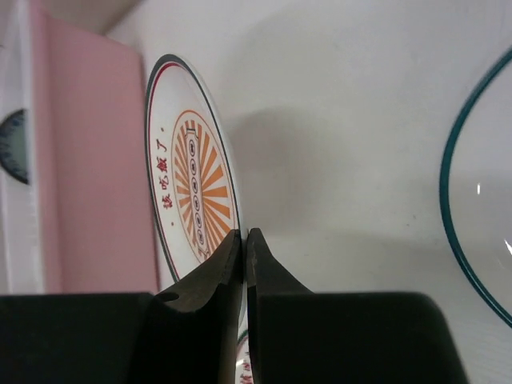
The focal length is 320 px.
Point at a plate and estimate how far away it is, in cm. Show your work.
Pixel: (13, 147)
Edge pixels: (11, 114), (14, 178)
Apparent size = √((14 - 11)² + (178 - 114)²) = 64 px
Actual size ≈ 11.3 cm
Depth = focal length · actual size / apparent size = 320 · 11.3 / 64 = 56.5 cm
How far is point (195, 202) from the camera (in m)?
0.219
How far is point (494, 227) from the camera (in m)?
0.166
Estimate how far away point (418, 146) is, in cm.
19.5
